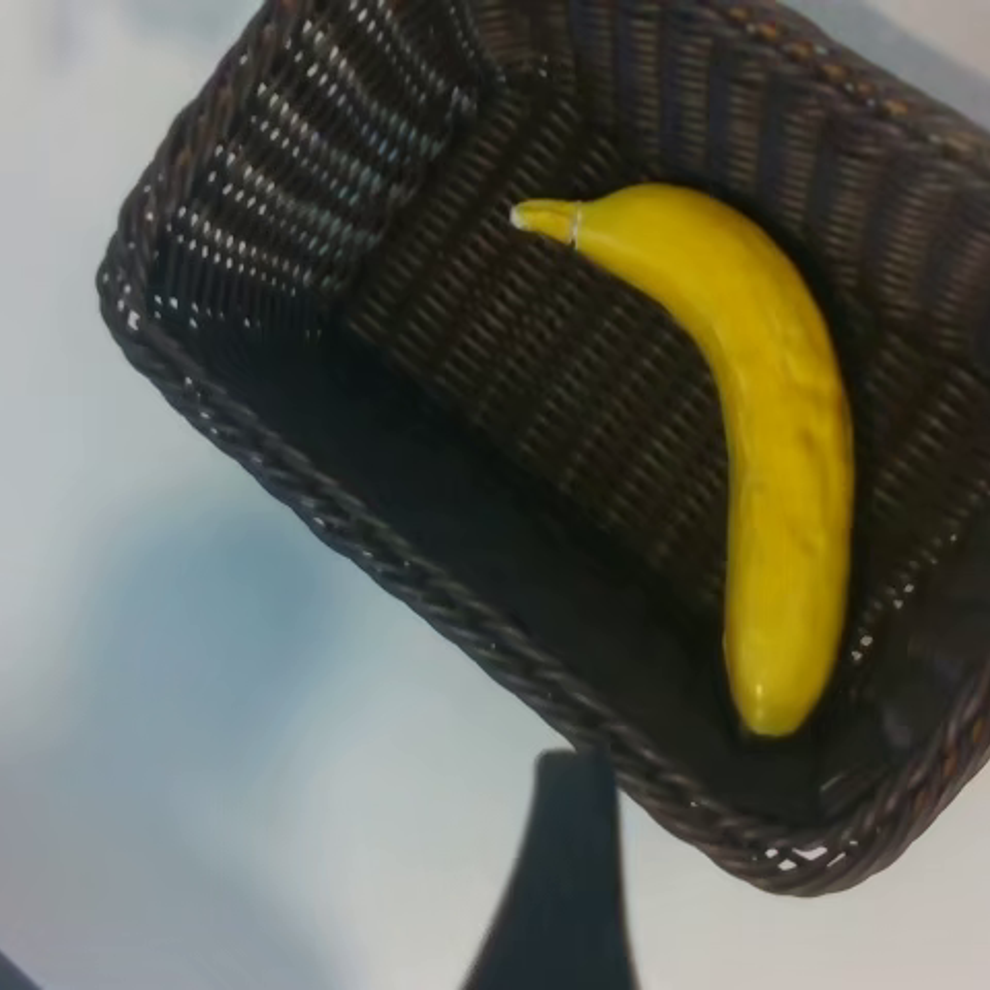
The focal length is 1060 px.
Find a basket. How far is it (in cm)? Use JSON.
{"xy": [489, 423], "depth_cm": 41.6}
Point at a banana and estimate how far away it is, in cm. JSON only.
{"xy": [685, 248], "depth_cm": 36.7}
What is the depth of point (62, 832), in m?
0.46
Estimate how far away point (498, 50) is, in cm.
41.3
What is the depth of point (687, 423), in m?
0.40
